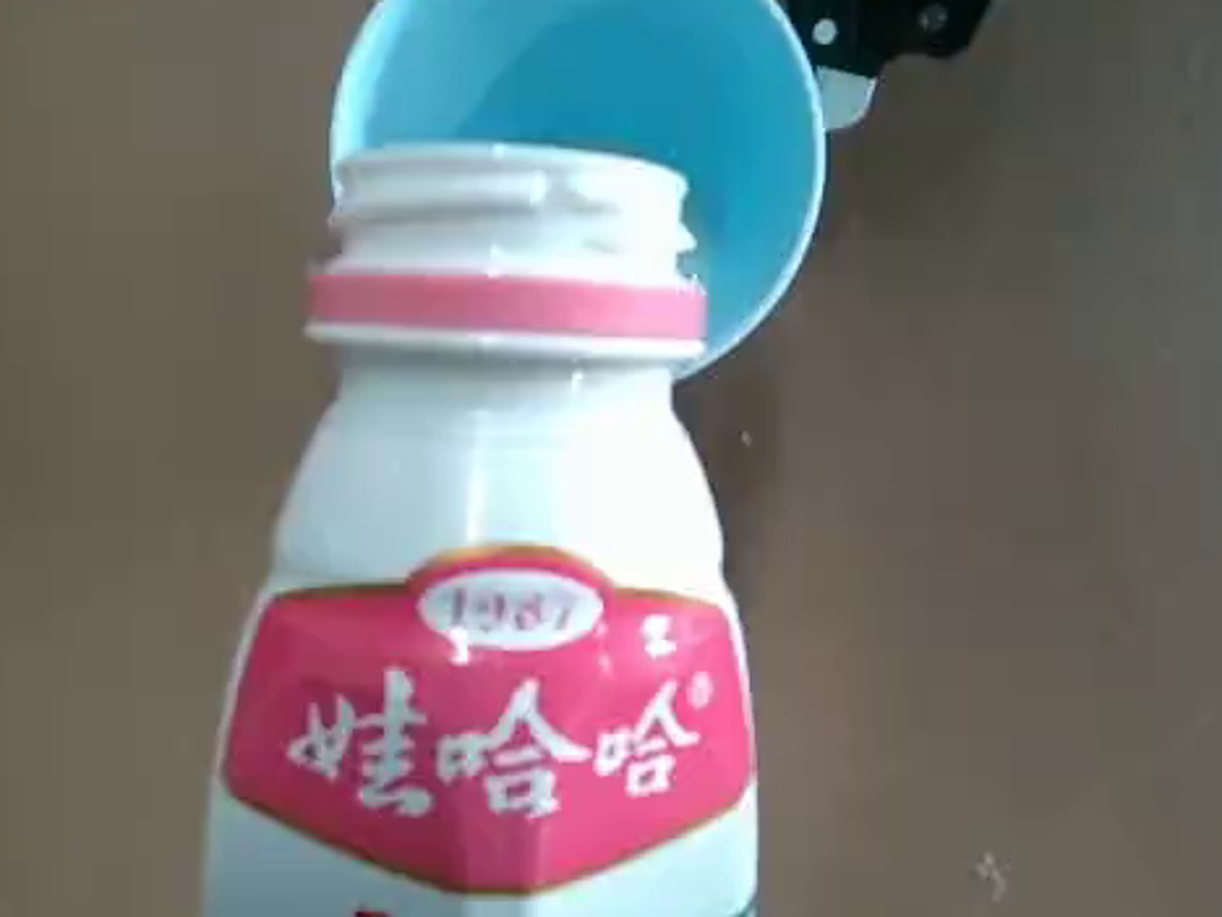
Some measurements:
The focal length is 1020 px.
Query: Suppose one were moved onto the camera's line of sight to the other, both keeping their distances. Which of the red-pink label seen at <497, 722> or the blue cup seen at <588, 27> would be blocked?
Result: The blue cup.
Query: In standard image coordinates, where y grows downward, which of the blue cup seen at <588, 27> or the white bottle seen at <479, 879> has the smaller y value?
Result: The blue cup.
